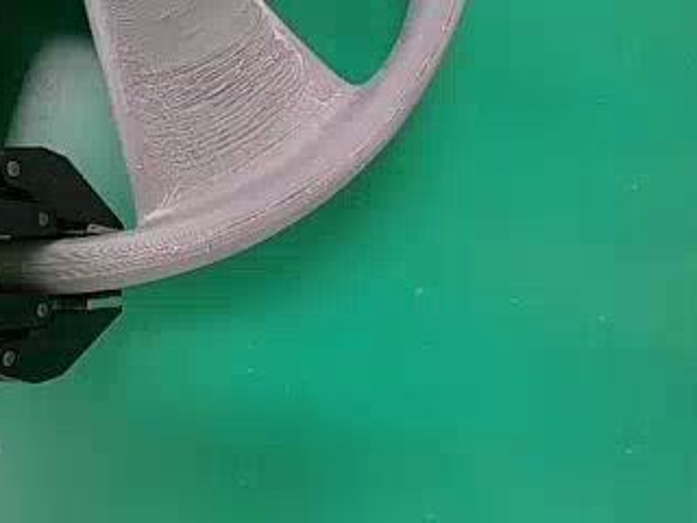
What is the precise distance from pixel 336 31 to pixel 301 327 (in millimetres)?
136

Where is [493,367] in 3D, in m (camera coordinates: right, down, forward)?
(0.076, 0.056, 0.254)

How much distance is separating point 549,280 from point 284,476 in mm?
178

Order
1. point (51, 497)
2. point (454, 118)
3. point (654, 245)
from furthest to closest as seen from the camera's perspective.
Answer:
point (654, 245), point (454, 118), point (51, 497)

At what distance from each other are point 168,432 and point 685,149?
1.165 feet

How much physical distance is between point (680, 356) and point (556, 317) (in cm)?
11.8

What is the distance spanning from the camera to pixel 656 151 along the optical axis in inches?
12.31

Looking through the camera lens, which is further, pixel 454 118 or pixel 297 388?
pixel 454 118

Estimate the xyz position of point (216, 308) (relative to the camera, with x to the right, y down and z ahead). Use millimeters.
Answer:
(-55, 19, 191)

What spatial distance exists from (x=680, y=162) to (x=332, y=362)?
0.273 metres

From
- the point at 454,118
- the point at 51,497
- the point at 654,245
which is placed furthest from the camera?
the point at 654,245

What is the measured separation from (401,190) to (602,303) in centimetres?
15.2

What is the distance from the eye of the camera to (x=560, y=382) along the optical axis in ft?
0.908

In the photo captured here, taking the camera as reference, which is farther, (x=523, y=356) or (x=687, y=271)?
(x=687, y=271)

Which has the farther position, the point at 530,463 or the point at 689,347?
the point at 689,347

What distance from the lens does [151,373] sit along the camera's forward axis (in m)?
0.180

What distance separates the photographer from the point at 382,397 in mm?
225

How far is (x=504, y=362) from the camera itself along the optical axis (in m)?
0.258

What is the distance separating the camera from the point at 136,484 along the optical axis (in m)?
0.178

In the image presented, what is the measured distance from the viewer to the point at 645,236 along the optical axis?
309mm

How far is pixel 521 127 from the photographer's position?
0.263 meters

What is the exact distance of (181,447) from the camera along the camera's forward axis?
185 millimetres

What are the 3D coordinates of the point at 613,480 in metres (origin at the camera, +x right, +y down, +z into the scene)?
(0.161, 0.135, 0.298)
